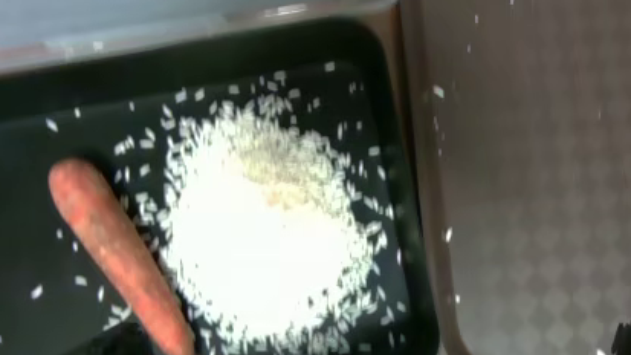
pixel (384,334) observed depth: 26.6 cm
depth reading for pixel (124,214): 27.8 cm
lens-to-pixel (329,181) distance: 28.1 cm
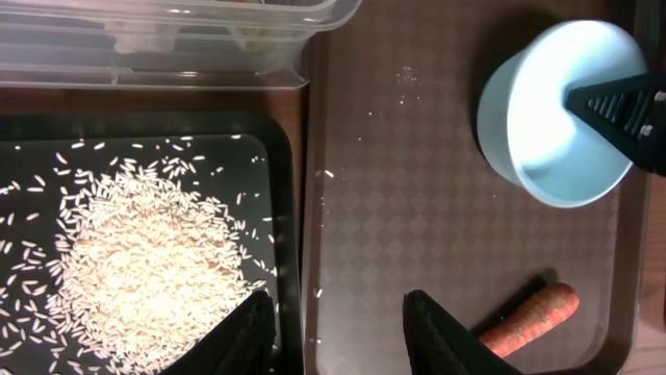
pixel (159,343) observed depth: 20.8 cm
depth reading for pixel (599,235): 29.7 cm
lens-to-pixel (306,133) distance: 22.6 cm
